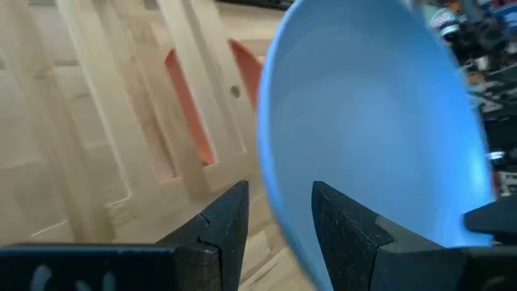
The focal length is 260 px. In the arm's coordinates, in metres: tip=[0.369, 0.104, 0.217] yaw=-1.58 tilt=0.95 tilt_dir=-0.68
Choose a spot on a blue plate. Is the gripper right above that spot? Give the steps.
Blue plate: pixel (370, 128)
Going straight down, the gripper lands at: (208, 207)
Error right in the picture ≈ 0.088 m
Error up in the picture ≈ 0.056 m
Picture right, in the arm's axes = (cos(yaw), sin(yaw)) = (cos(-1.58), sin(-1.58)) = (-0.009, -1.000)
Picture up, in the arm's axes = (-sin(yaw), cos(yaw)) = (1.000, -0.009)
Move = error right × picture right + error up × picture up = 0.088 × (-0.009, -1.000) + 0.056 × (1.000, -0.009) = (0.055, -0.089) m
New position = tip + move = (0.369, 0.104) + (0.055, -0.089) = (0.424, 0.015) m
Length of the move = √(0.055² + (-0.089)²) = 0.105 m
Lined up (within 0.02 m)? 0.105 ≥ 0.02, so no
